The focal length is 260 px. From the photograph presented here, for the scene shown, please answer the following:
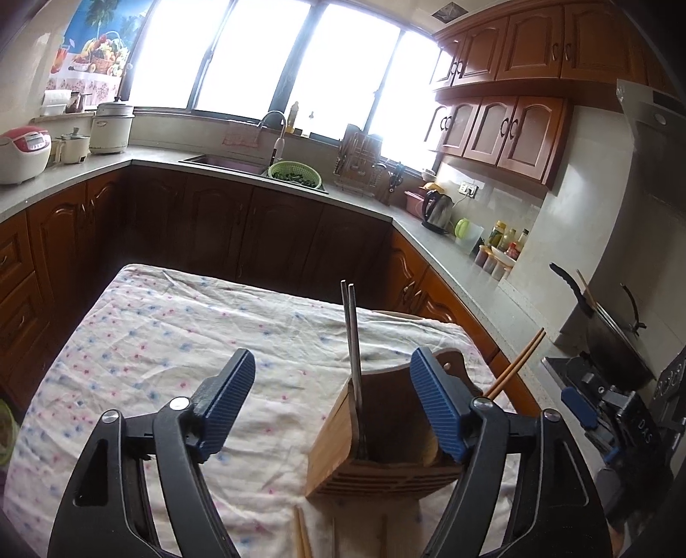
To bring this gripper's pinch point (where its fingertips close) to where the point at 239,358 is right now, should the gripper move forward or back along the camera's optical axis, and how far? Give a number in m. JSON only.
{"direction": "back", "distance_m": 0.030}

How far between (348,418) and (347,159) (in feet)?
5.123

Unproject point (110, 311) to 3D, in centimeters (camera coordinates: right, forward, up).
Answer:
(-33.9, 30.2, -4.6)

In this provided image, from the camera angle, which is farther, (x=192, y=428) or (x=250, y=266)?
(x=250, y=266)

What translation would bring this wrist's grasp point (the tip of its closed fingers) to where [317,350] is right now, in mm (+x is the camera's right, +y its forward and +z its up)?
(-19, 275, -72)

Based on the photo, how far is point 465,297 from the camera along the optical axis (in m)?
0.710

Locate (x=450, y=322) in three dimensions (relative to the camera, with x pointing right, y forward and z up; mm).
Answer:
(382, 774, -128)

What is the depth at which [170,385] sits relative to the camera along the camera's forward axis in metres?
0.259

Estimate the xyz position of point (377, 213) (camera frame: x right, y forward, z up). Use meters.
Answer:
(0.239, 1.278, 0.338)

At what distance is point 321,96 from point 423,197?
1.025 m

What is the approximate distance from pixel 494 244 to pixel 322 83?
1.561 m

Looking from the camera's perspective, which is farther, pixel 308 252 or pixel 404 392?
pixel 308 252

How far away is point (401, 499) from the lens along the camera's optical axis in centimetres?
21.5

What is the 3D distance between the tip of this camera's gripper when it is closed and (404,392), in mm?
108

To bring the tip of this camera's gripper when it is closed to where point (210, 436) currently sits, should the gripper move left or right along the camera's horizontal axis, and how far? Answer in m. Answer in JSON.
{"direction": "left", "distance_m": 0.037}

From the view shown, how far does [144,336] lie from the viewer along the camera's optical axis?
29.9cm

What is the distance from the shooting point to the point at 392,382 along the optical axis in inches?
7.68

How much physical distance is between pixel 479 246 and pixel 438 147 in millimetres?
694

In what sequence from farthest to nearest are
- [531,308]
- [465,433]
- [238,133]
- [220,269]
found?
[238,133]
[220,269]
[531,308]
[465,433]

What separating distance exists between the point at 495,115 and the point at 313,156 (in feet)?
3.746

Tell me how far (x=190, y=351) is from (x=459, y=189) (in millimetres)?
1836

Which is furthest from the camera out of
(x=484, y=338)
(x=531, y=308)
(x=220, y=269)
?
(x=220, y=269)

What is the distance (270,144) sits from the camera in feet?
4.953

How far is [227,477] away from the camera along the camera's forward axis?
7.68 inches

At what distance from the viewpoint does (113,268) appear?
1.086m

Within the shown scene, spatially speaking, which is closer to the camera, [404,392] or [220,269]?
[404,392]

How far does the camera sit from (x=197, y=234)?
1.220 meters
